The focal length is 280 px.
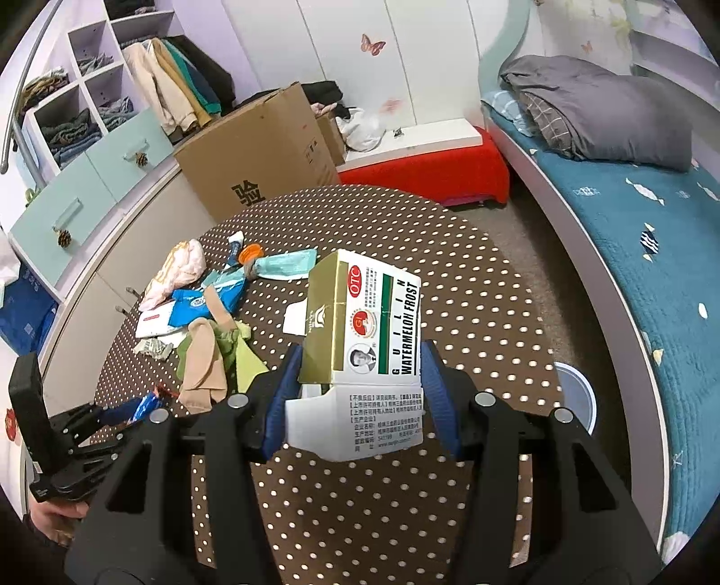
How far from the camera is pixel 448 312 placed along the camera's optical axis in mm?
191

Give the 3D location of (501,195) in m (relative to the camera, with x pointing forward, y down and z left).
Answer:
(1.161, -0.396, -0.662)

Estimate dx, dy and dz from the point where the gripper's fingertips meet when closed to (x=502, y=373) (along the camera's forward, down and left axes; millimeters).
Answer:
(20, 22, -86)

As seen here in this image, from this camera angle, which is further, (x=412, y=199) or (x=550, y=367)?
(x=412, y=199)

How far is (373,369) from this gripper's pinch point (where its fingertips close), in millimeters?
38

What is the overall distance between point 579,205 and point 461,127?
768 mm

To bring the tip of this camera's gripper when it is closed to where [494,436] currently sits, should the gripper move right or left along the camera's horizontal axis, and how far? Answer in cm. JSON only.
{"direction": "right", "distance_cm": 3.4}

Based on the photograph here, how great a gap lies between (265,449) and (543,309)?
1026 millimetres

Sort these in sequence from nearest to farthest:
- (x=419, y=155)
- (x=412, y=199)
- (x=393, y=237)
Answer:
(x=393, y=237) < (x=412, y=199) < (x=419, y=155)

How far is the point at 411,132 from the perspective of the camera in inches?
47.22

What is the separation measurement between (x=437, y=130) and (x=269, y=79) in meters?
0.886

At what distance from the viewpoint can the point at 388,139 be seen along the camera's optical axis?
47.56 inches

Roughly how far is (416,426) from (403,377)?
23mm

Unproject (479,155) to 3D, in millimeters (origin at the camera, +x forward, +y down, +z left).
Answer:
(1031, -529, -504)

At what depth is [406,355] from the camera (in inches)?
4.01

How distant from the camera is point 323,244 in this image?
28.9cm

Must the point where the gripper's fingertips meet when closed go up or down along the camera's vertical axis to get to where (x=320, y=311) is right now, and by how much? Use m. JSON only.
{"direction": "up", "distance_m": 0.025}

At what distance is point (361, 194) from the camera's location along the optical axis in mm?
332

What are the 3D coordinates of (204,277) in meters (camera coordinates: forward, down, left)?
(0.329, -0.002, 0.210)

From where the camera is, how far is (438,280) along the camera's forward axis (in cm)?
21.4

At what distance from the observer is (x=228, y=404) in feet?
0.236

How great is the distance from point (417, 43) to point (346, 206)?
4.002 feet

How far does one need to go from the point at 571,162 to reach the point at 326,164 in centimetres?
90.0

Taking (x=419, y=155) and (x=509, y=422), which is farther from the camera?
(x=419, y=155)

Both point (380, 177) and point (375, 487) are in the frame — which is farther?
point (380, 177)

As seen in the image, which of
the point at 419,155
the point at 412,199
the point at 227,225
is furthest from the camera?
the point at 419,155

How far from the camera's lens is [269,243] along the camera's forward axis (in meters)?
0.325
